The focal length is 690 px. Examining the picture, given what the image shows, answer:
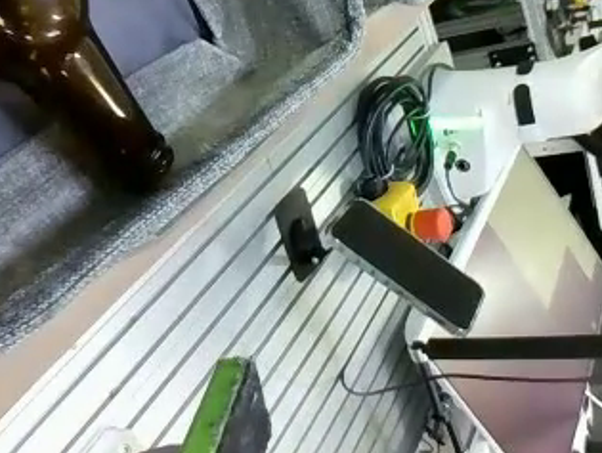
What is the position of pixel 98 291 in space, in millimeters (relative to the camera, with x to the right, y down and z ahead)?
(-94, 31, 311)

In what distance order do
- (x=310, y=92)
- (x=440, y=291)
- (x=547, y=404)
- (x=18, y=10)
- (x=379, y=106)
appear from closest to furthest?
(x=18, y=10)
(x=310, y=92)
(x=440, y=291)
(x=379, y=106)
(x=547, y=404)

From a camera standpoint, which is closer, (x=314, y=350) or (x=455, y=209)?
(x=314, y=350)

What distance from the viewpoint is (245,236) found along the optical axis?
0.644m

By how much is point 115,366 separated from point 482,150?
0.633 m

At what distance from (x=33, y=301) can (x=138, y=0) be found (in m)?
0.192

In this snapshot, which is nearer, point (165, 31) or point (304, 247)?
point (165, 31)

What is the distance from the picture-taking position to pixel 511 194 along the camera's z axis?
1104mm

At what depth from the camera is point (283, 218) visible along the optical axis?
69.2cm

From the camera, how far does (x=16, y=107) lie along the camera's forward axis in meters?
0.268

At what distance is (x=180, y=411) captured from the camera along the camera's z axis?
1.822ft

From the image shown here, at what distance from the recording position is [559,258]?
3.832 ft

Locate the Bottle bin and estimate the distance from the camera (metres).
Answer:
(65,262), 0.217 metres

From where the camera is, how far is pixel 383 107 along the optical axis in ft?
2.788

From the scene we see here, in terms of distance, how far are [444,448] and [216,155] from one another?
70.0 centimetres

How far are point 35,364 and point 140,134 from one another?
10.7 cm

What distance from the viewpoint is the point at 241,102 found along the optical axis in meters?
0.345

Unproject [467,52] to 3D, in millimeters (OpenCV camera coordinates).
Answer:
(534, -556, 2132)
